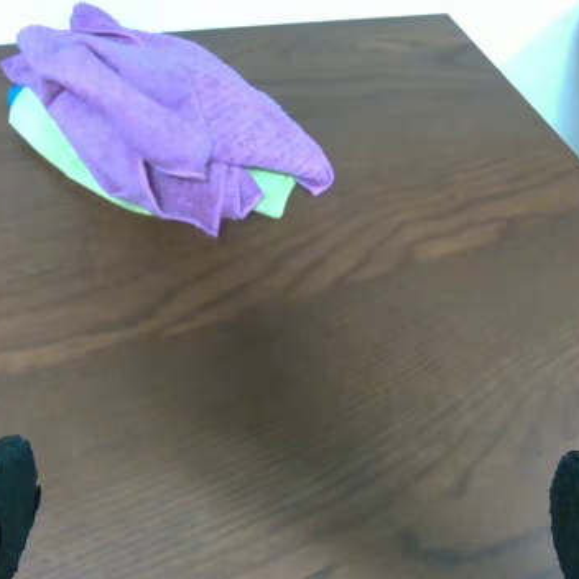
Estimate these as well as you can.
the purple textured cloth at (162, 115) forward offset from fingertips along the tool axis ... 31.4 cm
the purple textured cloth vertical misalignment, end effector frame ... 3.0 cm up
required lateral move for the purple textured cloth ... left
